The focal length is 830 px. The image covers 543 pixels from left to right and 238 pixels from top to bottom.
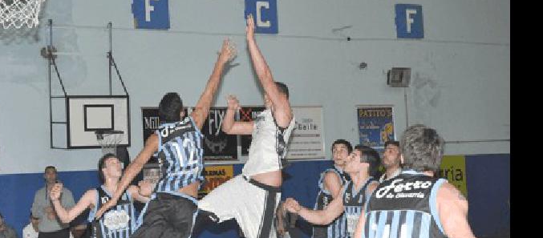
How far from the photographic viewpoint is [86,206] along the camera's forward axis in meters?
7.38

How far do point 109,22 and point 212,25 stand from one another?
2.14 m

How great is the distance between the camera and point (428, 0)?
1904 centimetres

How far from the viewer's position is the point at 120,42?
1508 centimetres

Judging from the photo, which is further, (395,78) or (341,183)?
(395,78)

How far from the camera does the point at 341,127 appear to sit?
17.5m

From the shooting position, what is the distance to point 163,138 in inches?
284

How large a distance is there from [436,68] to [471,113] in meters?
1.47

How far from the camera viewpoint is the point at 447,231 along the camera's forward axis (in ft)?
13.1

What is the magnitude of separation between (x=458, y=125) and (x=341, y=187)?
37.6ft

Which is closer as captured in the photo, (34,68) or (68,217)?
(68,217)

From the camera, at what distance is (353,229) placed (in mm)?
7840

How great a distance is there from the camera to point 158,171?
10.9m

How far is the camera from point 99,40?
14854 mm

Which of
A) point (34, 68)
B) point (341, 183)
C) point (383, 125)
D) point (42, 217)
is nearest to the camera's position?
point (341, 183)

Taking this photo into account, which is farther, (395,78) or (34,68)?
(395,78)

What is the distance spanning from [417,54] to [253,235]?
11883 mm

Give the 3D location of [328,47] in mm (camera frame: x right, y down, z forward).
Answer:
(1189, -1493, 17494)

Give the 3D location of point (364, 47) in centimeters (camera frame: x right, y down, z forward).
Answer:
(199, -153, 1795)

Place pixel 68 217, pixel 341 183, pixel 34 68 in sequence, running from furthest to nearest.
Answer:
pixel 34 68
pixel 341 183
pixel 68 217

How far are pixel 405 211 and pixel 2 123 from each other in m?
11.2

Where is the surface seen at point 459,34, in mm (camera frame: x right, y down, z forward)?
(4352, -1962, 19500)

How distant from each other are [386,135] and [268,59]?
3319mm
